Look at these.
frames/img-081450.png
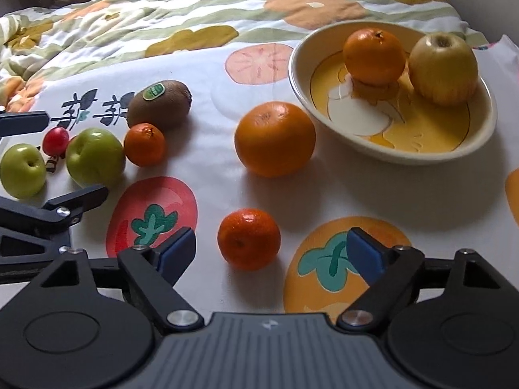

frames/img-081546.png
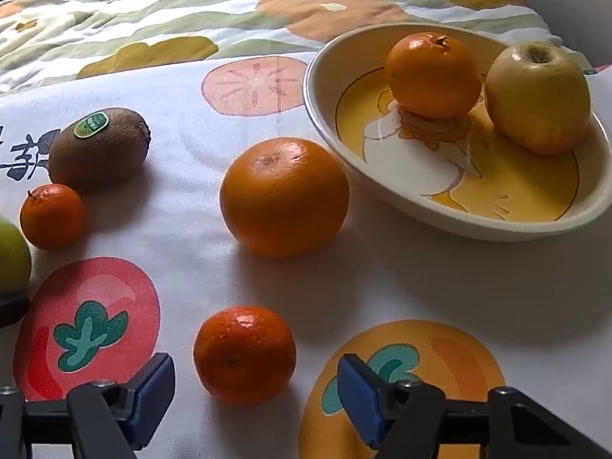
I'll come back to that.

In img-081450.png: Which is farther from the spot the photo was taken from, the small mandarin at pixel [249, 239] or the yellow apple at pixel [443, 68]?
yellow apple

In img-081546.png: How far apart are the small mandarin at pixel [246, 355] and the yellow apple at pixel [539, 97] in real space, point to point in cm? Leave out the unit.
21.1

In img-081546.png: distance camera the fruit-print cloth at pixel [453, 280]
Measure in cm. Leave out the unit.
19.3

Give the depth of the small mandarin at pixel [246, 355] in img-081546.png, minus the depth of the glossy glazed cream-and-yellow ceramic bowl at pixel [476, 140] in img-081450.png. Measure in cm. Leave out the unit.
-5.4

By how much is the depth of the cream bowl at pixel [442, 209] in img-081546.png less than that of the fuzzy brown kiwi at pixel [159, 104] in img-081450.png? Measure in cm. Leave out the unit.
6.9

